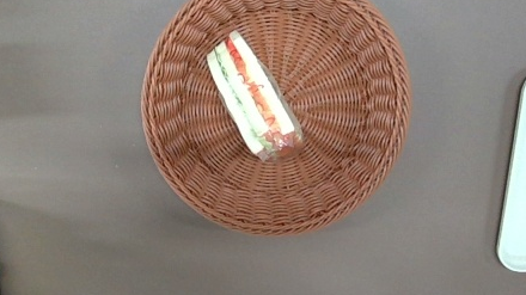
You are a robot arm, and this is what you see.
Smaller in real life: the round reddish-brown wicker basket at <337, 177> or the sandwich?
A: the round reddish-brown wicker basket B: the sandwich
B
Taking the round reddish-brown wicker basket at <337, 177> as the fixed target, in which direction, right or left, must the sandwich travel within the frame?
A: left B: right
B
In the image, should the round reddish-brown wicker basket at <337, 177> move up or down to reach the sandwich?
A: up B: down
A
